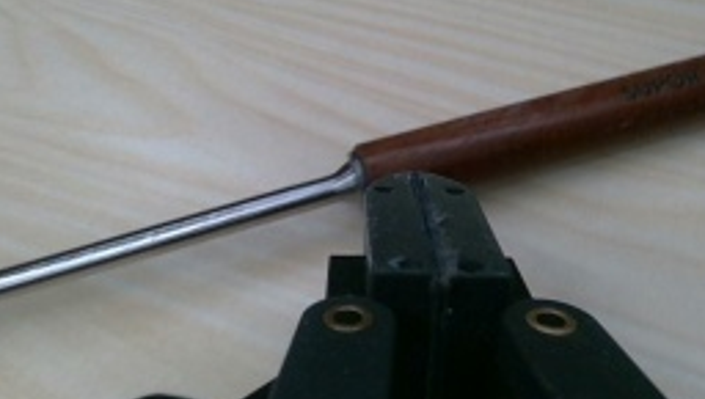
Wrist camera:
Where along the depth axis is pixel <557, 64>, counting from the camera, in centimetres? 17.5
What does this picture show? A dark gripper next to a long tool with a metal shaft and a brown handle, on a light wood-grain surface.
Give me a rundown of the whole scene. A long utensil or tool lies diagonally on a pale wood-grain surface, with a shiny metal shaft on the left and a brown wood-look handle on the right. The dark gripper comes in from the bottom with its fingertips together, right by where the shaft meets the handle. Both ends of the tool run out of frame, so it's not clear what kind it is.
how far is pixel <645, 350> from the point seen at <582, 114> in real life
Give it in centimetres. 5.6
Which has the lower depth value, the point seen at <582, 114> or pixel <229, 64>? point seen at <582, 114>
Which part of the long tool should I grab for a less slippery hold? The brown wood-look part
